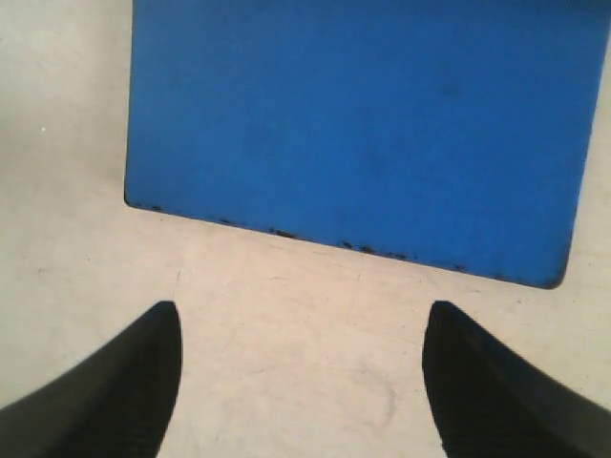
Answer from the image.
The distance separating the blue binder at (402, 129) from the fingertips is 3.6in.
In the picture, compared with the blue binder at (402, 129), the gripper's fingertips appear lower.
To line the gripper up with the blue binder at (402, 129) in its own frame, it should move 1.5in to the right and 1.5in up.
